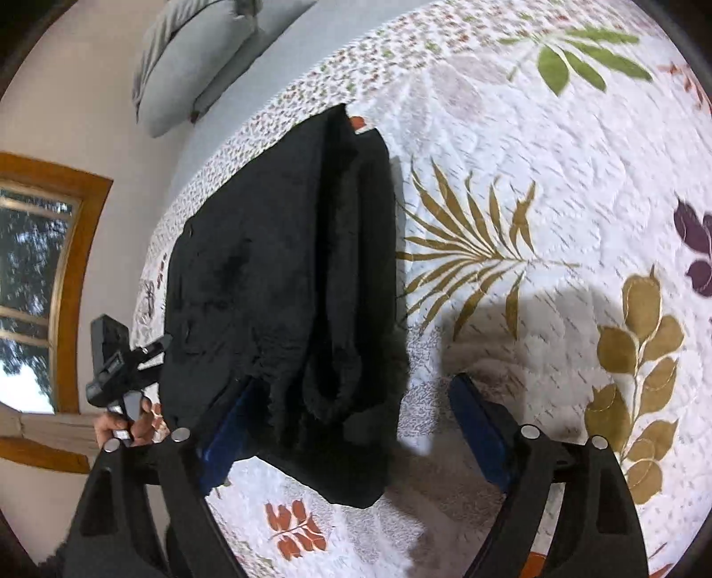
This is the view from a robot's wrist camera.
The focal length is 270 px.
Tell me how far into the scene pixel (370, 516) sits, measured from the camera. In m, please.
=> ~0.138 m
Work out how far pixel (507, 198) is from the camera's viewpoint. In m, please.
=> ~0.125 m
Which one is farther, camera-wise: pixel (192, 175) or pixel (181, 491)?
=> pixel (192, 175)
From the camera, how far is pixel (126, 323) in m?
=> ~1.102 m
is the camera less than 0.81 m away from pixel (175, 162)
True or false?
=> false
